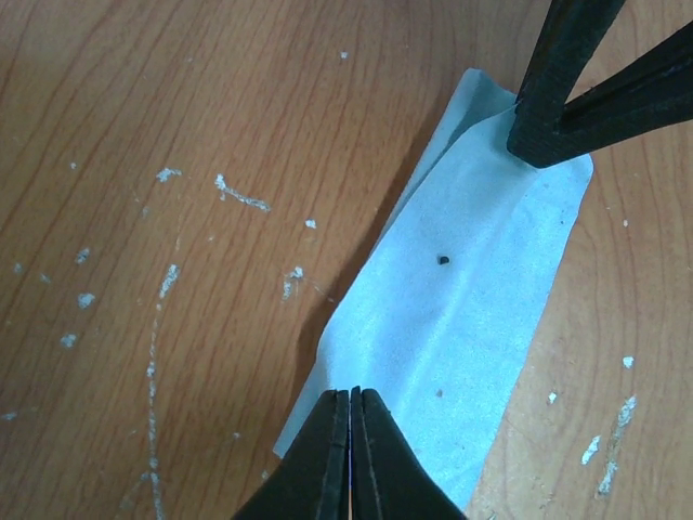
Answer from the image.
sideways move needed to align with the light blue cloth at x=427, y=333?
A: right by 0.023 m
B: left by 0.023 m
A: right by 0.023 m
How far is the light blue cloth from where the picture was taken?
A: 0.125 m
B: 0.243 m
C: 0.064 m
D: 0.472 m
A: 0.125 m
